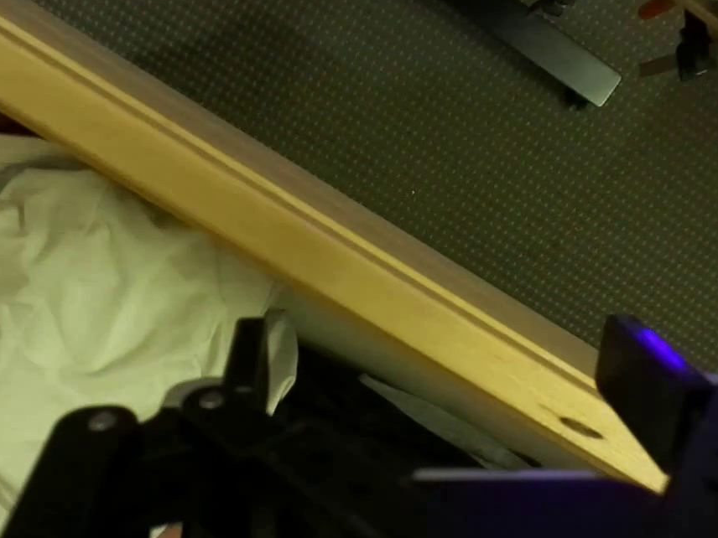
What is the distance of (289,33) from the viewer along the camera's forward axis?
1.365 m

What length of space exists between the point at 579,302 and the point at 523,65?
0.572 m

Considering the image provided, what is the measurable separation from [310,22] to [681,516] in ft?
4.633

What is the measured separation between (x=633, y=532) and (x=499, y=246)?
56.40 inches

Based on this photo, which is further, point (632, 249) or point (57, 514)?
point (632, 249)

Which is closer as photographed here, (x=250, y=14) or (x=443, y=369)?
(x=443, y=369)

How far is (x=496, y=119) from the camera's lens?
4.655 ft

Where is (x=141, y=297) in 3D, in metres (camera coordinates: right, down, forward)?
(-0.096, 0.012, 0.266)

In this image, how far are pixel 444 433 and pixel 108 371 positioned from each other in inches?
7.64

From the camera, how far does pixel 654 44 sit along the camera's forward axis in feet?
4.576

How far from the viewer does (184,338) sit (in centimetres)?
27.7

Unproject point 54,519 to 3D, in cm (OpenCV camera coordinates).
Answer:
(-4.2, 3.4, 8.1)

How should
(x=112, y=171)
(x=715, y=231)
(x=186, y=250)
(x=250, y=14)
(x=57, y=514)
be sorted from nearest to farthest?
(x=57, y=514), (x=112, y=171), (x=186, y=250), (x=250, y=14), (x=715, y=231)

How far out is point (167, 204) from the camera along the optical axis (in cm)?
19.7

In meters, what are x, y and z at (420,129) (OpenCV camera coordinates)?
(0.138, -0.318, 1.421)

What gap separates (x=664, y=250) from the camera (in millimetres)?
1496

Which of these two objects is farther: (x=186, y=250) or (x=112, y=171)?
(x=186, y=250)

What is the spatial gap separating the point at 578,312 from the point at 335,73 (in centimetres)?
81.0

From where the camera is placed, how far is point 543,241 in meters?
1.485

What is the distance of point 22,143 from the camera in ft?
0.819

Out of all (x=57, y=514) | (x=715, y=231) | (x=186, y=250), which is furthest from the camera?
(x=715, y=231)

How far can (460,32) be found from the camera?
4.512ft
